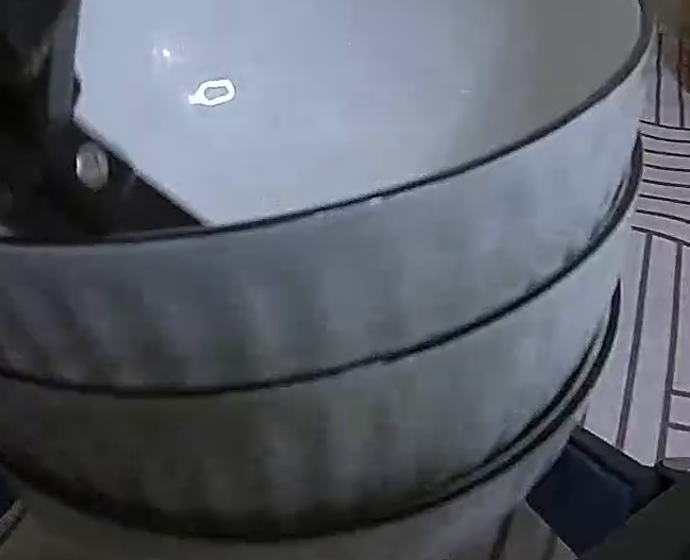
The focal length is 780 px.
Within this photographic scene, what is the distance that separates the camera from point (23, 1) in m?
0.07

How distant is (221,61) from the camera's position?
0.484 ft

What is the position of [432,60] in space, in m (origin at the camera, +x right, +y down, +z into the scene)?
(0.017, -0.040, 0.142)

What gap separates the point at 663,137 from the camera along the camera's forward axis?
10.96 inches

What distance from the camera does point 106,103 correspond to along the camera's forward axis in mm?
139

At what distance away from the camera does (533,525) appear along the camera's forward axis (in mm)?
156

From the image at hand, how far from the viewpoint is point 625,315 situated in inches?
8.05

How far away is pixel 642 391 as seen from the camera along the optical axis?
0.603 ft

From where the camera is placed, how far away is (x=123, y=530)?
0.274 ft

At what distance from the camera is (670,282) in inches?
8.46

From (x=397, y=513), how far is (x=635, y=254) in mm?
163

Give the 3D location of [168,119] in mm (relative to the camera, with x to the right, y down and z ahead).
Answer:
(-33, -31, 146)

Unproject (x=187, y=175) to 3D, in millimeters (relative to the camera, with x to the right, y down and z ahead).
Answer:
(-30, -20, 149)
